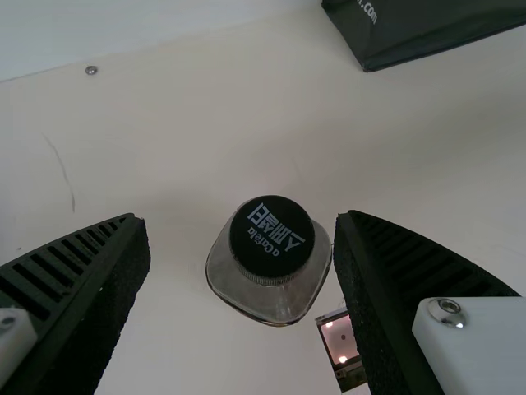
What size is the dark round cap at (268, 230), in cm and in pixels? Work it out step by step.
Actual size ~ 3.9 cm
Opposite edges: (254, 199), (291, 278)
Size in the image = sqrt((291 - 254)**2 + (278 - 199)**2) = 87 px
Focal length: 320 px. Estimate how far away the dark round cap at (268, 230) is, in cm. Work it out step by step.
Distance from the camera = focal length * actual size / size in the image = 320 * 3.9 / 87 = 14.3 cm
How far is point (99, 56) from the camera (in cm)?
40.2
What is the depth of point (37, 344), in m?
0.065
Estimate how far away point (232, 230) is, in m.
0.145
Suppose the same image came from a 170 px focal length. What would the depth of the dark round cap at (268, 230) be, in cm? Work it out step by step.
Distance from the camera = focal length * actual size / size in the image = 170 * 3.9 / 87 = 7.6 cm
